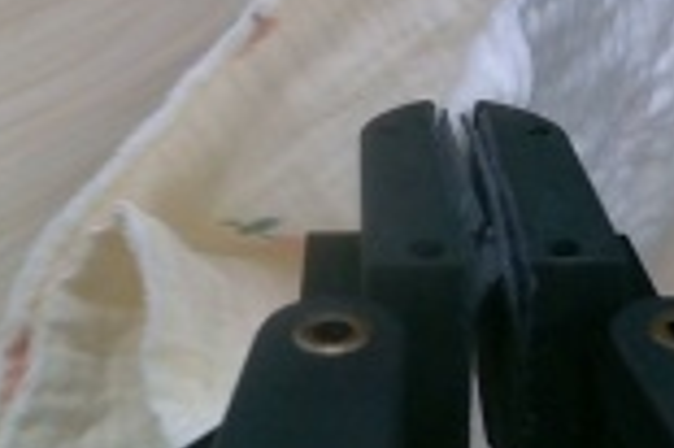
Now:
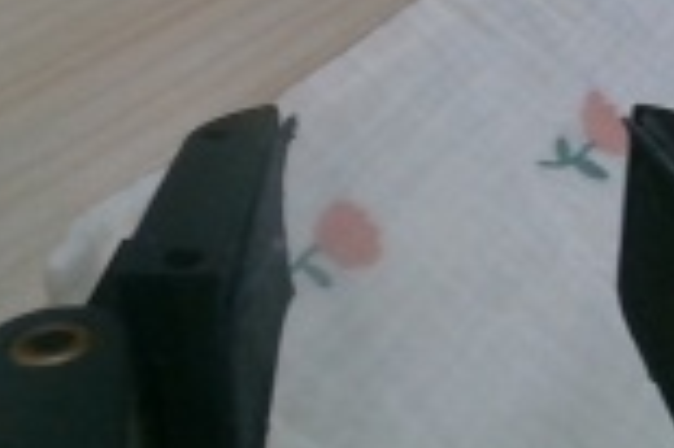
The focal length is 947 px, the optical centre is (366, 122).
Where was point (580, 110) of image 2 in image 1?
hidden
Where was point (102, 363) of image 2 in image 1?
on the gripper
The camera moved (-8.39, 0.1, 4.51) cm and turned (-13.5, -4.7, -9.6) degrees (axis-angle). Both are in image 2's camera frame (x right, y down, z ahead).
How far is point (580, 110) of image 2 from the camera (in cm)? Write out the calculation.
Match in image 1: hidden, so can't triangulate
Depth ≈ 22.9 cm
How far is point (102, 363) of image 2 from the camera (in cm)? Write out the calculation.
Match in image 1: it moves with the camera, so can't triangulate
Depth ≈ 6.7 cm
